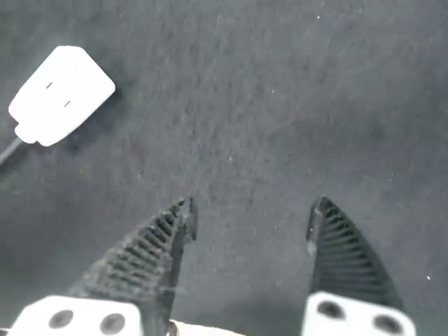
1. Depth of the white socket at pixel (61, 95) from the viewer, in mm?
159 millimetres
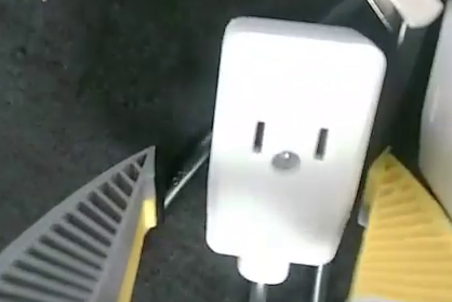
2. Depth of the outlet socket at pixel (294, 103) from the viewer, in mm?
109 millimetres
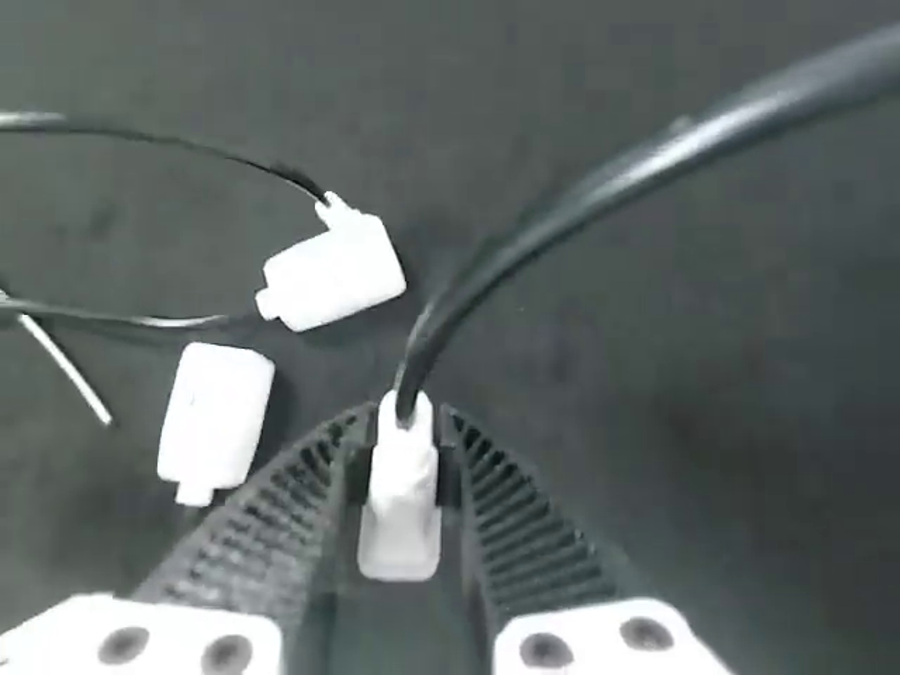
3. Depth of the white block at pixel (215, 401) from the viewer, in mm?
233 millimetres
